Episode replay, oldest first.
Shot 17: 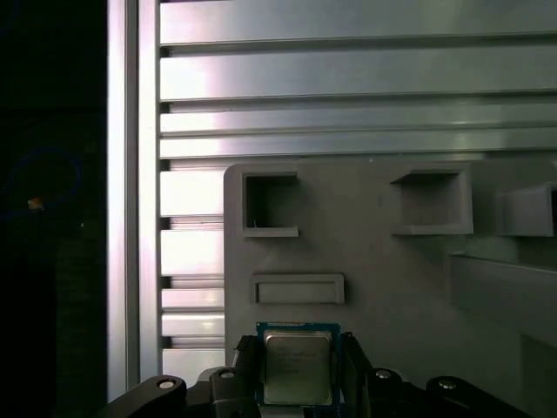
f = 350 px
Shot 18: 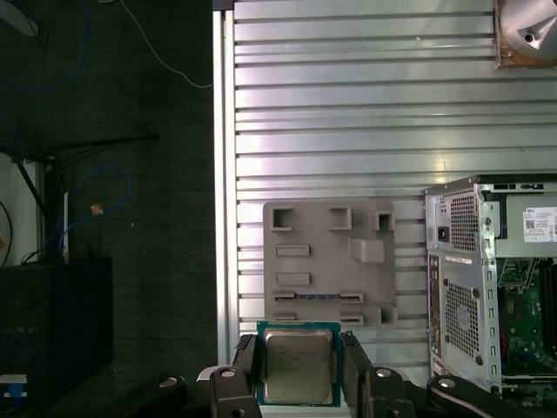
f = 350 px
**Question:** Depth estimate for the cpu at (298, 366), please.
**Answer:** 14.7 centimeters

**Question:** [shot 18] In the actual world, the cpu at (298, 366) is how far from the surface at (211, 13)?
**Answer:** 162.8 centimeters

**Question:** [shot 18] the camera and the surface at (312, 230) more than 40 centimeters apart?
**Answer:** yes

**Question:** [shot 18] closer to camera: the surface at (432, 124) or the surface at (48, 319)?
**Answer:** the surface at (432, 124)

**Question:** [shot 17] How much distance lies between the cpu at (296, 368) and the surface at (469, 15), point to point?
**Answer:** 25.3 centimeters

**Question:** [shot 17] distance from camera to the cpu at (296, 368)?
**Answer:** 14.3 centimeters

